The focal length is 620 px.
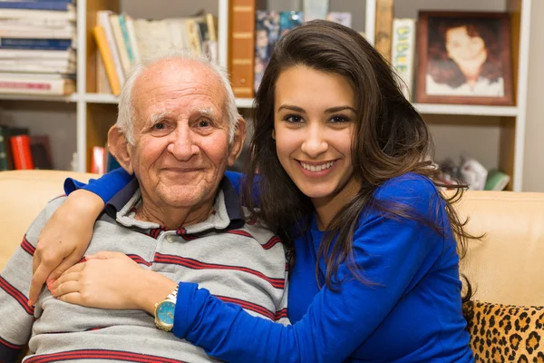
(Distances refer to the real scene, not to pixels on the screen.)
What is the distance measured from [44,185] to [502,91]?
63.6 inches

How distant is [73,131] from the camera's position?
9.61 ft

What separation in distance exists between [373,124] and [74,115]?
6.51 feet

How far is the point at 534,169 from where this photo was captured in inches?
93.3

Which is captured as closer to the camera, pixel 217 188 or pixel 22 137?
pixel 217 188

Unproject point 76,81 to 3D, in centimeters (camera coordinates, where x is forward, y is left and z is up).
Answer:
(252, 79, 41)

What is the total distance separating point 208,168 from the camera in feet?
4.86

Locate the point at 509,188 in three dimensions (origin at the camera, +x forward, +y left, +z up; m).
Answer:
(2.33, -0.89, -0.03)

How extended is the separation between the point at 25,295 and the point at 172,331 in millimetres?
423

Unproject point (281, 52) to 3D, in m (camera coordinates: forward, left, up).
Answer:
(1.38, -0.02, 0.29)

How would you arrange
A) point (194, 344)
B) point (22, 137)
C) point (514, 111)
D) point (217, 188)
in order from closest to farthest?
point (194, 344) < point (217, 188) < point (514, 111) < point (22, 137)

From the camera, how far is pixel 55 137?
294 cm

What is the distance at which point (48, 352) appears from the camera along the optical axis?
52.4 inches

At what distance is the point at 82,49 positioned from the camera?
2438 millimetres

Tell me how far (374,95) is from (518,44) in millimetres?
1185

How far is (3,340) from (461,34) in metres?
1.86

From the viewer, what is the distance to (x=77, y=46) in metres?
2.47

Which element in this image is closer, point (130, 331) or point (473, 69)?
point (130, 331)

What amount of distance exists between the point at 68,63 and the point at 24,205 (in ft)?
2.90

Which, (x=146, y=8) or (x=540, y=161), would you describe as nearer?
(x=540, y=161)

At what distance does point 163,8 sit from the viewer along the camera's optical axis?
110 inches

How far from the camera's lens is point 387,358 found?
1.31 meters

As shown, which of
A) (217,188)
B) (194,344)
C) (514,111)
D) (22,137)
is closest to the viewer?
(194,344)
